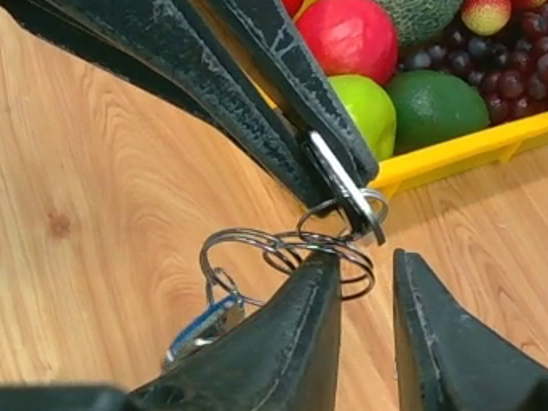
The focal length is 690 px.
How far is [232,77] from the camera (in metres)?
0.11

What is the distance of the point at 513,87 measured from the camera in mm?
486

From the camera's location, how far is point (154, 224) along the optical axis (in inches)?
16.71

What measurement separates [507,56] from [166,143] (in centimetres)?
26.3

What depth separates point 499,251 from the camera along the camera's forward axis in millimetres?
482

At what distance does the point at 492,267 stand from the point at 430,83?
13.7cm

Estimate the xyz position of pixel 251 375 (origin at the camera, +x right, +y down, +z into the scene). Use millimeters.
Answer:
(-2, 20, 83)

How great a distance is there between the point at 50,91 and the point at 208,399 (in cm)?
41.8

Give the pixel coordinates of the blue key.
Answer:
[203, 325]

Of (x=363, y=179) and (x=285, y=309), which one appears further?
(x=363, y=179)

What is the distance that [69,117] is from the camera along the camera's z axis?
1.480ft

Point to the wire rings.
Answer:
[281,247]

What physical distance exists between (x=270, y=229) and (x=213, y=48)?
33.6 centimetres

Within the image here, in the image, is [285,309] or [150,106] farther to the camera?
[150,106]

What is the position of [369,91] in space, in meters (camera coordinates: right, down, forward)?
(0.062, -0.072, 0.431)

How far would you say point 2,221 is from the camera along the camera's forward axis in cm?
40.2

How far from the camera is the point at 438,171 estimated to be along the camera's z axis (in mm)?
482

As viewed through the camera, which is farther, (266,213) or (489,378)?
(266,213)

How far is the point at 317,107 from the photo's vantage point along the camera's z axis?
0.391 feet
